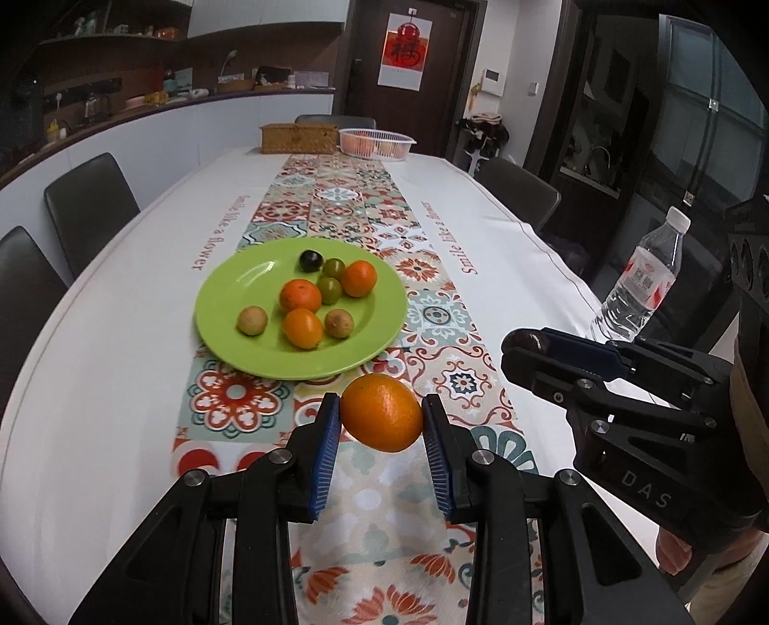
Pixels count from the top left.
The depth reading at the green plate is 31.4 centimeters.
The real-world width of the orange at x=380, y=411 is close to 3.4 centimeters.
